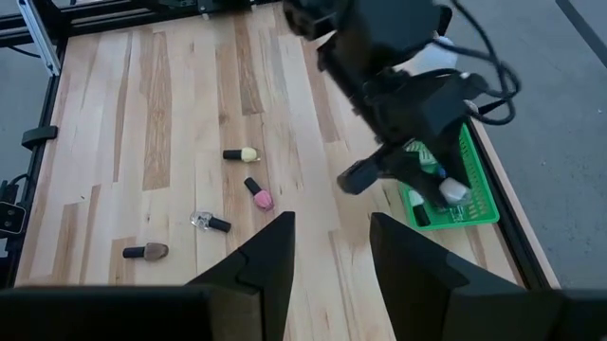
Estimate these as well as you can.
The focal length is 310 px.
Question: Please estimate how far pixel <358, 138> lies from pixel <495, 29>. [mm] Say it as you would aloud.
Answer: One thousand eight hundred eighty-five millimetres.

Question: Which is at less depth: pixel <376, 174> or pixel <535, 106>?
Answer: Pixel <376, 174>.

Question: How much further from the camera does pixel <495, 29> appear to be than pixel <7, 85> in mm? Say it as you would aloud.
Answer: One thousand two hundred twenty-three millimetres.

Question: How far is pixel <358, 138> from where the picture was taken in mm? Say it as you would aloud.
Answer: Five hundred thirty millimetres.

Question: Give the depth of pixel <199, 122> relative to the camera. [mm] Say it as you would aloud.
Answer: Five hundred sixty-two millimetres.

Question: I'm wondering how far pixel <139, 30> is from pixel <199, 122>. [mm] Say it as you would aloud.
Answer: Three hundred five millimetres.

